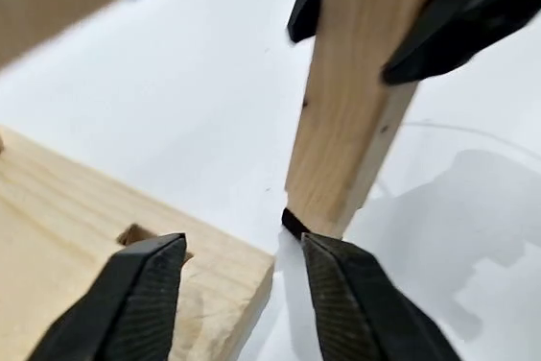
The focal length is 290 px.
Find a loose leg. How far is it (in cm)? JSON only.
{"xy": [350, 115], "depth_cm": 10.8}
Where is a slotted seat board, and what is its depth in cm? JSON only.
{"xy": [12, 230], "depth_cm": 14.2}
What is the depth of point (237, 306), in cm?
11.6
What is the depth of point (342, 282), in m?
0.065
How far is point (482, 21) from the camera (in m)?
0.072
